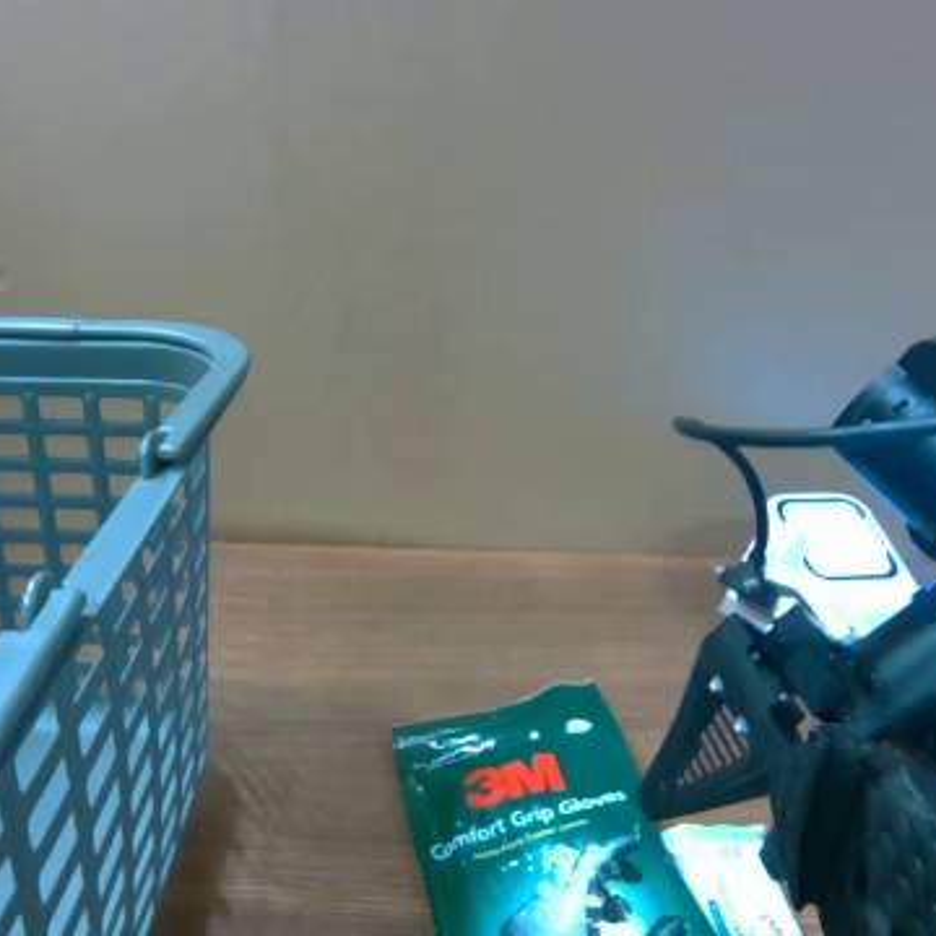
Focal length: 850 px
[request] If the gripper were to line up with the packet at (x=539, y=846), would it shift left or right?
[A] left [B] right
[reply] B
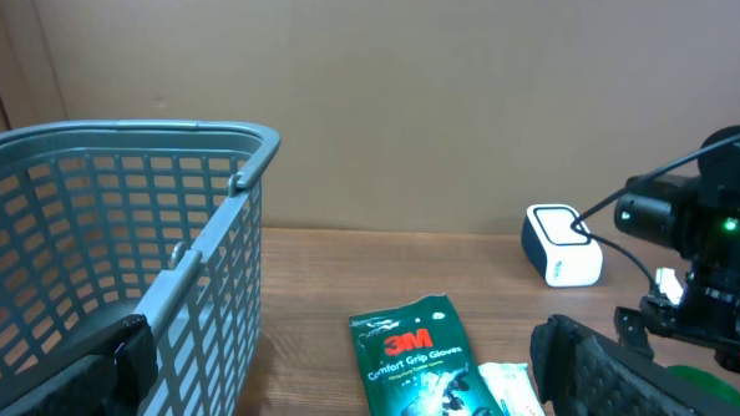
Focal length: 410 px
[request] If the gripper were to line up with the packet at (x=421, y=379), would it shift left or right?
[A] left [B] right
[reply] B
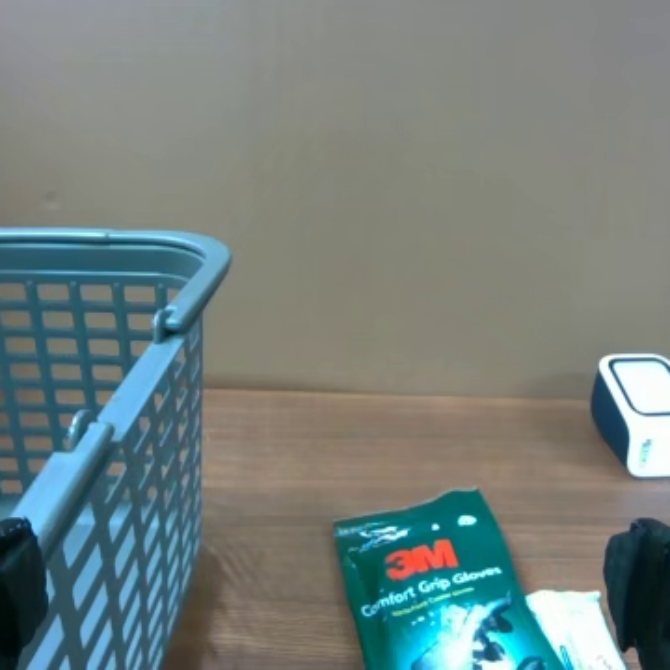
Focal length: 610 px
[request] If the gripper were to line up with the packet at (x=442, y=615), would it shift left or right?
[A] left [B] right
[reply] B
